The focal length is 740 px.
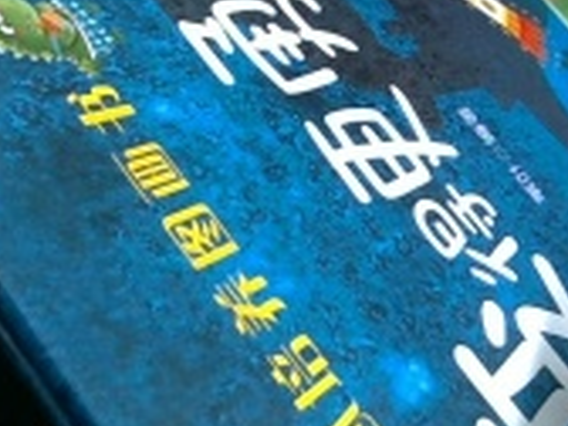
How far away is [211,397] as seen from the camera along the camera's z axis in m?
0.07

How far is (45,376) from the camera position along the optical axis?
6.2 centimetres

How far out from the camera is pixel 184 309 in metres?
0.07

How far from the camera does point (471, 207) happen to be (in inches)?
4.38
